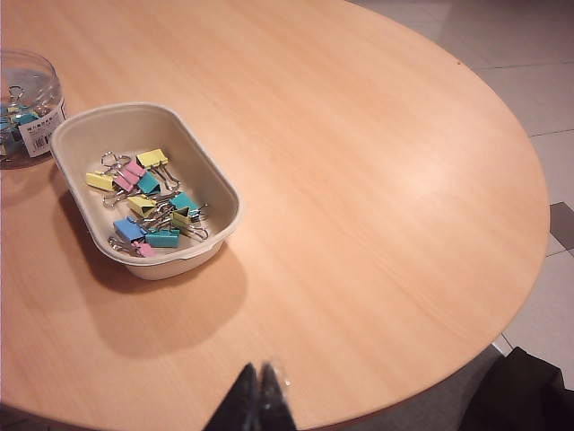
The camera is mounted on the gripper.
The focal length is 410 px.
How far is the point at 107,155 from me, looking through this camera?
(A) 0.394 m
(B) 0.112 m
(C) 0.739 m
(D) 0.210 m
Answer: A
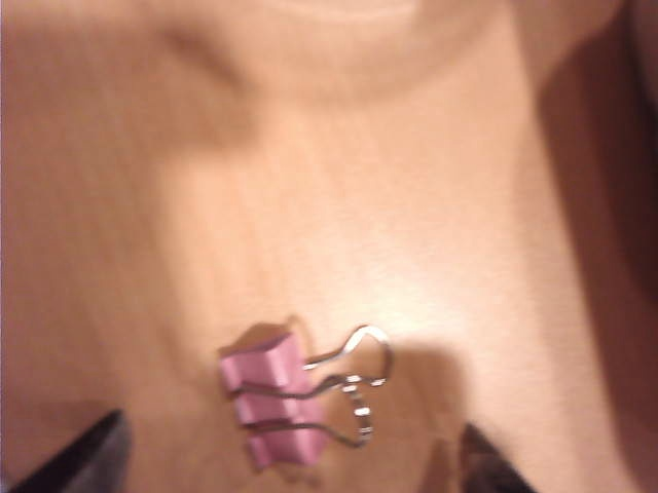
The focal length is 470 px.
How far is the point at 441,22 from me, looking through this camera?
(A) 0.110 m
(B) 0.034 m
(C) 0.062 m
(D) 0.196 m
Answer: A
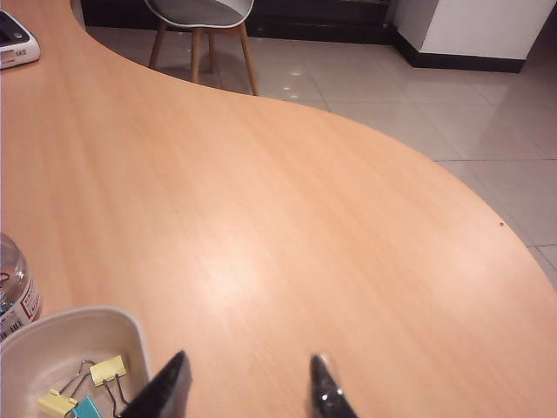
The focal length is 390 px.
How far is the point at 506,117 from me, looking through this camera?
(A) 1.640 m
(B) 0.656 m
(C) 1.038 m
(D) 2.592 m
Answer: D
